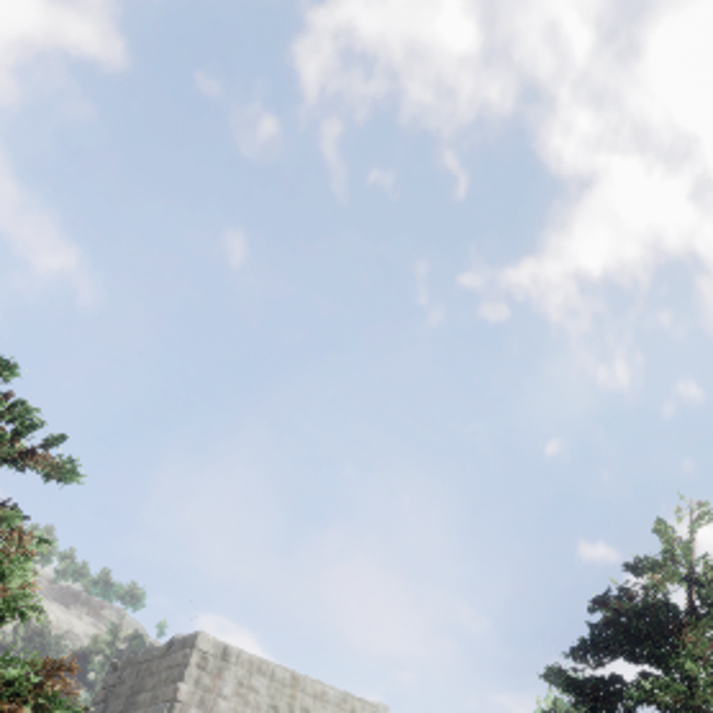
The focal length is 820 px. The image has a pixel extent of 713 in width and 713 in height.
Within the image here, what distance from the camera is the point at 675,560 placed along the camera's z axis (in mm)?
15059

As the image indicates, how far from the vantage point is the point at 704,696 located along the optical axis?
37.3 ft

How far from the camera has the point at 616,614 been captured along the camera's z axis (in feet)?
49.8

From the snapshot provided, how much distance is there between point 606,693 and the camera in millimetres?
14316

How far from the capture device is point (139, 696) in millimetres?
20206

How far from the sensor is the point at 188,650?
19478mm

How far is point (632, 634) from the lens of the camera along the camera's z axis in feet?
46.7

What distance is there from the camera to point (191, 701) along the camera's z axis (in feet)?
61.9

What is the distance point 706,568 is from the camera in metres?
14.3
